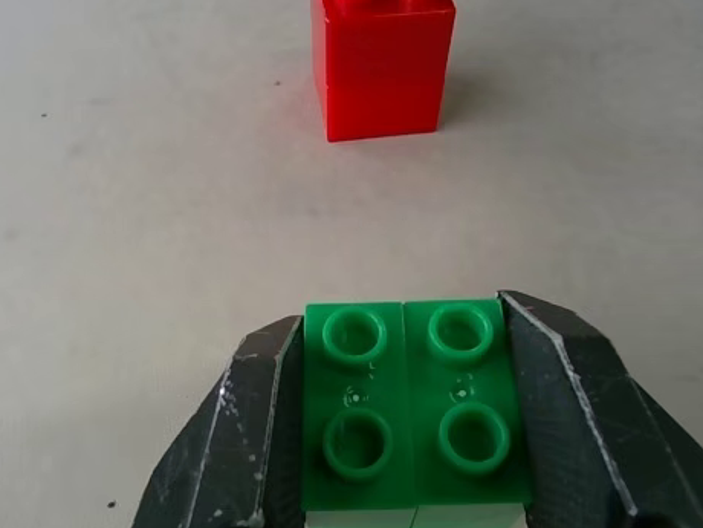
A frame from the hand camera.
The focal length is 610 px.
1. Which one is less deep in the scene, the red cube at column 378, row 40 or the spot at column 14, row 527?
The spot at column 14, row 527 is nearer the lens.
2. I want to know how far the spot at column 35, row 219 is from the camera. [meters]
Maybe 0.150 m.
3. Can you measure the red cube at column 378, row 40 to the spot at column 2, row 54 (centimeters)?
Close to 12.3 cm.
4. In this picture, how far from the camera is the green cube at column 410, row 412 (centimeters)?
The camera is 8.7 cm from the green cube at column 410, row 412.
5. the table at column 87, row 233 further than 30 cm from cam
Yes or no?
No.
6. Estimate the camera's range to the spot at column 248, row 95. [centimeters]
About 17.7 cm from the camera.
